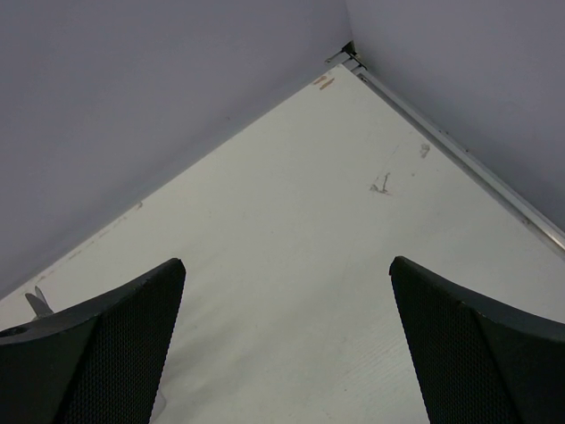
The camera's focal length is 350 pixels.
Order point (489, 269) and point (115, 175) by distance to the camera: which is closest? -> Should be point (489, 269).
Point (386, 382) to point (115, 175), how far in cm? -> roughly 55.2 centimeters
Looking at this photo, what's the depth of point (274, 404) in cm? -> Around 40.9 centimeters.
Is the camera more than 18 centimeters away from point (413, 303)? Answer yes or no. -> No
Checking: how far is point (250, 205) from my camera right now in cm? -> 55.7 centimeters or so.
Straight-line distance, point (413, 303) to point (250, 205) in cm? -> Approximately 44.8 centimeters.
